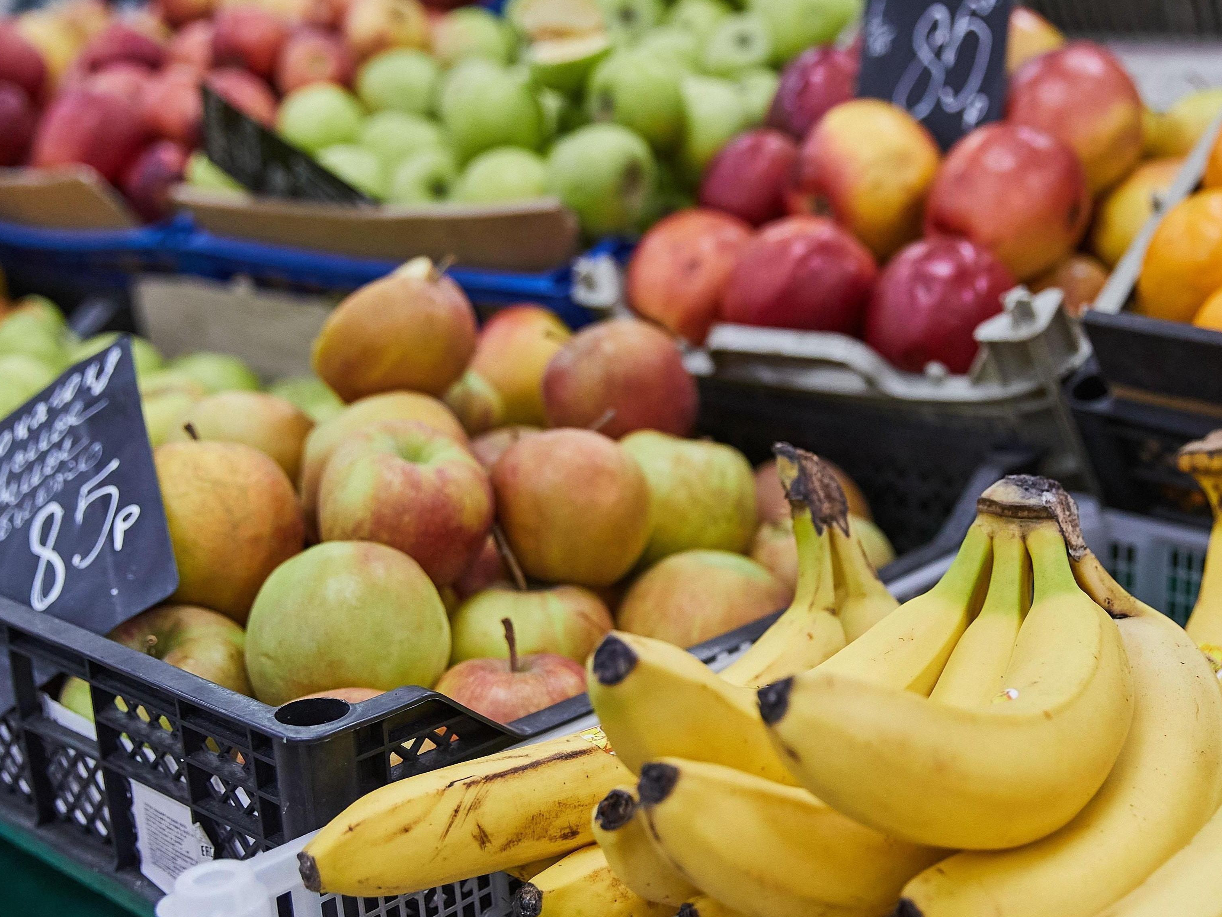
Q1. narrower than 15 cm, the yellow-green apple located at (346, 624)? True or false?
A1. True.

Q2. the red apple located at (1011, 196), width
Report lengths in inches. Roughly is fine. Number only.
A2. 3

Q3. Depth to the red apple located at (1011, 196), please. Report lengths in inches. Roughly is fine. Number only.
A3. 38

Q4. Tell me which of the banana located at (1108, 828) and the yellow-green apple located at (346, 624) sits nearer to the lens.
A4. banana

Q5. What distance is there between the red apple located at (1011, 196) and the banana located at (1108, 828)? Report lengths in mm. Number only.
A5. 525

